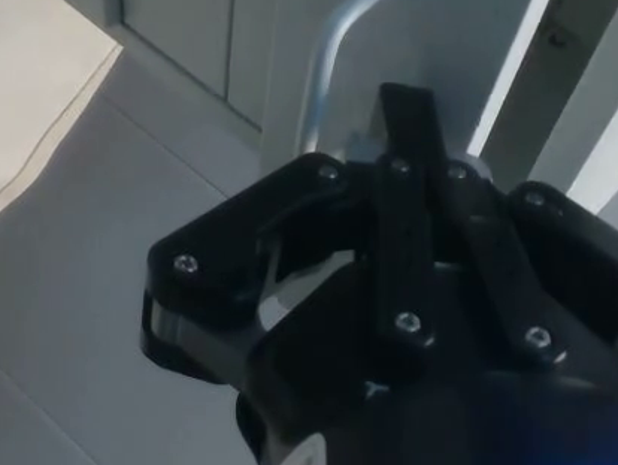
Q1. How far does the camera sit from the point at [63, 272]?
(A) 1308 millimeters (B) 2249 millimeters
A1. (A) 1308 millimeters

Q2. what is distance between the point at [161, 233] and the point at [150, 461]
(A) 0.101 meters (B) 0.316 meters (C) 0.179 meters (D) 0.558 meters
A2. (B) 0.316 meters

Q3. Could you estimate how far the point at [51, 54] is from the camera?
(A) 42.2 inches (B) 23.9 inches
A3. (B) 23.9 inches

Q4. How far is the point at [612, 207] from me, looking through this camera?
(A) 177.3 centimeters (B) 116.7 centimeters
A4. (B) 116.7 centimeters

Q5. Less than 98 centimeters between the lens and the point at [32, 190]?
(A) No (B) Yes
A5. (A) No

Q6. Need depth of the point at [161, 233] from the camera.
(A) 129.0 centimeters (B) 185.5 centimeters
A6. (A) 129.0 centimeters

